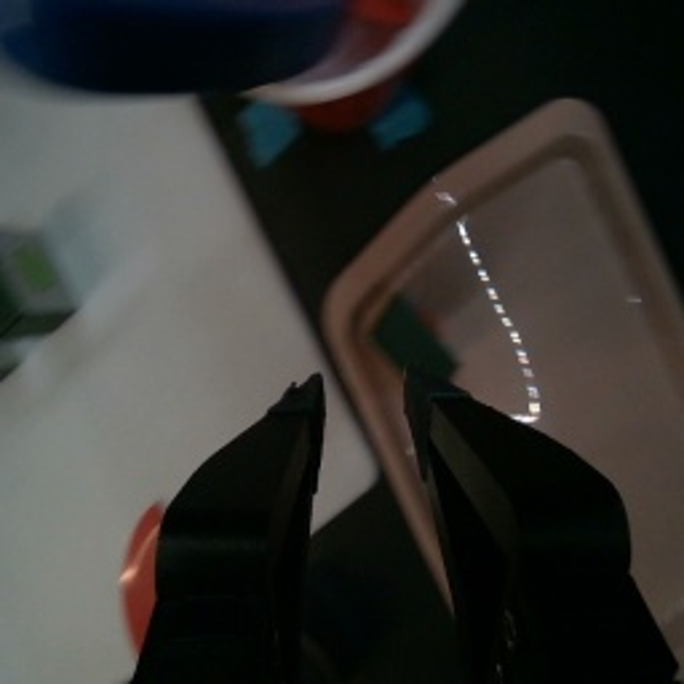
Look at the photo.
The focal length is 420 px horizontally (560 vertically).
the pink tray at <522, 295> to point <289, 124> dist	14 cm
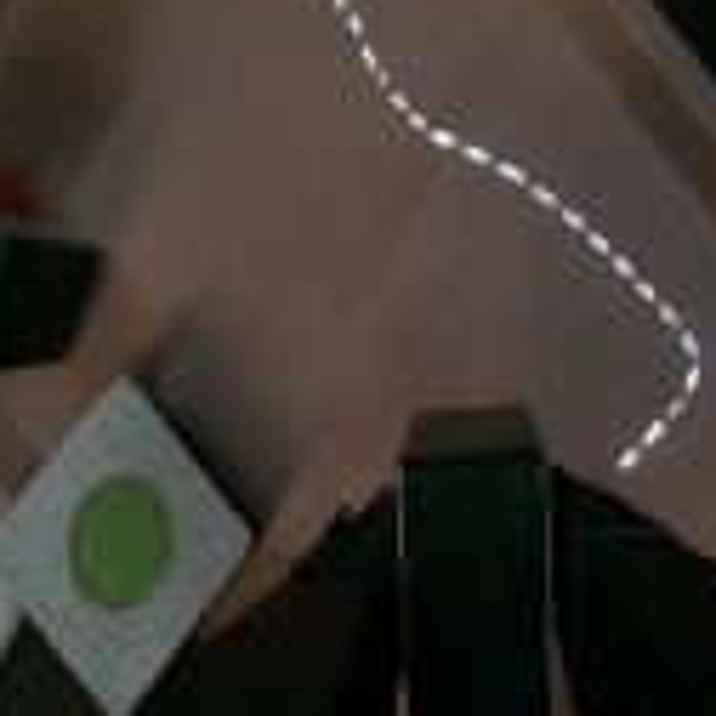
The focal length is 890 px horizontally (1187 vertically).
point <588, 394> to the pink tray at <326, 36> dist	10 cm
